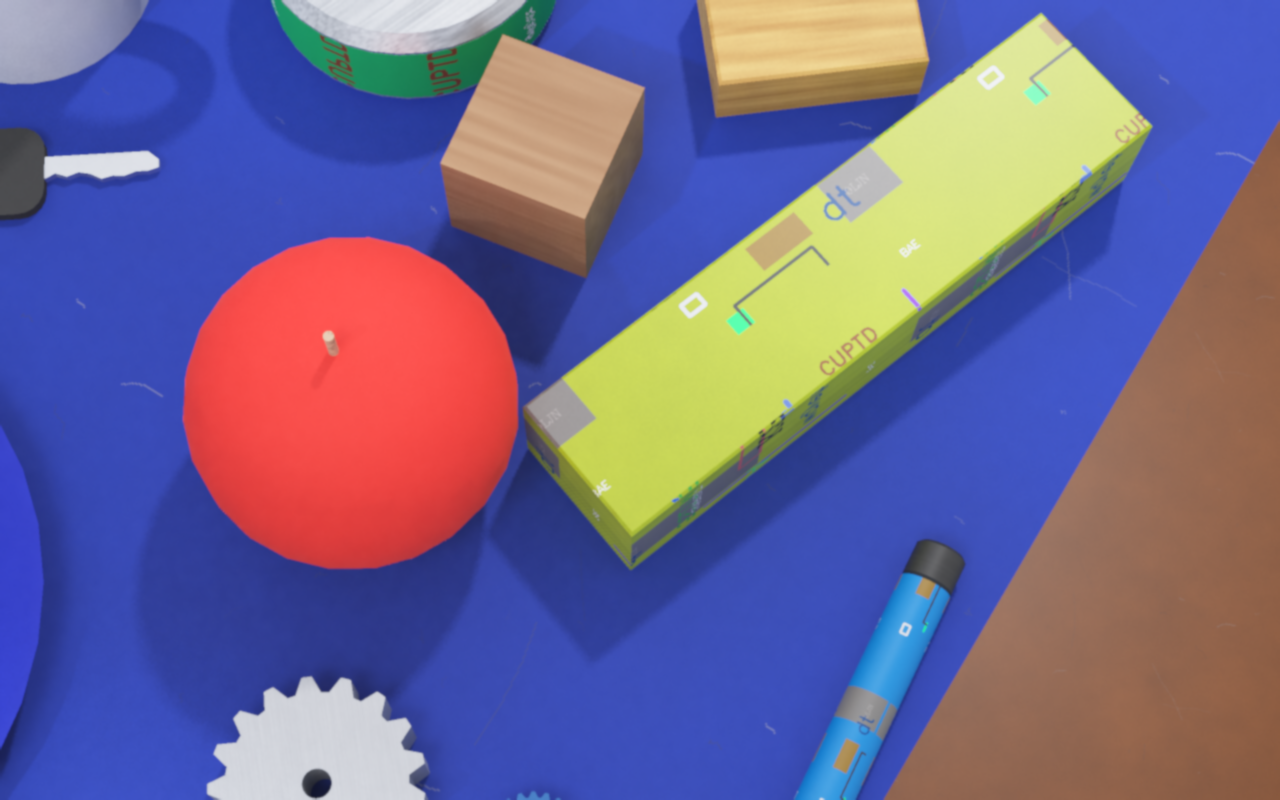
Input: What distance separates the box near column 832, row 290 from the camera, in mm?
Output: 555 mm
Input: Depth estimate for the block near column 544, row 155, please. Report lengths in mm.
Output: 560 mm
Input: Give me the depth of the point at column 1013, row 663. Report lengths in mm.
Output: 1281 mm
Input: What is the true 3D distance from the block near column 544, row 155 to the box near column 832, row 290, in mm?
Output: 83 mm
Input: Check whether the distance from the camera to the point at column 653, row 316 exceeds 300 mm.
Output: yes
Input: Let me check the distance from the point at column 8, row 166 to the point at column 841, row 10. Report lengths in mm.
Output: 237 mm
Input: Depth estimate for the point at column 911, row 35, please. Report lengths in mm.
Output: 595 mm
Input: Report the depth value at the point at column 841, row 10. Report lengths in mm.
Output: 597 mm
